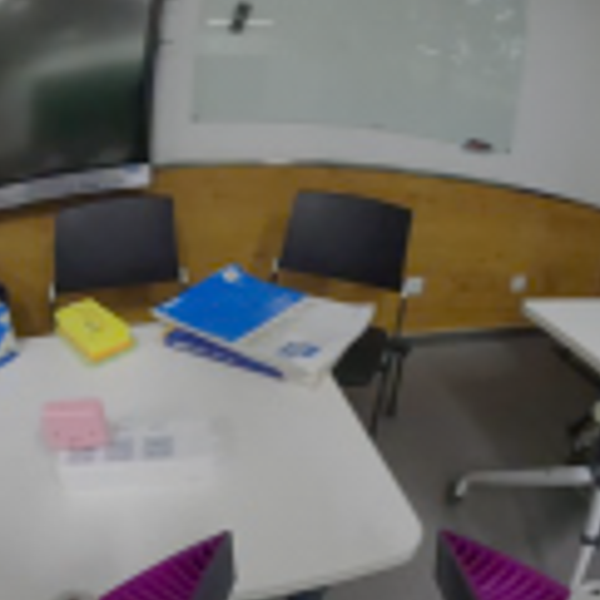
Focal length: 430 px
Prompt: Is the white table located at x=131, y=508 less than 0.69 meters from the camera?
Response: yes

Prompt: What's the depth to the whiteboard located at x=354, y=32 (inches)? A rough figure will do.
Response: 59 inches

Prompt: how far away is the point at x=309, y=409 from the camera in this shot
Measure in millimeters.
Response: 546 millimeters

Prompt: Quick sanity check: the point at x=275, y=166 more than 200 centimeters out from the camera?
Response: no

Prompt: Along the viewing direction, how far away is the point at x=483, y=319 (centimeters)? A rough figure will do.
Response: 238 centimeters

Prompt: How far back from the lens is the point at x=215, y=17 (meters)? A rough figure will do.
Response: 1.34 meters

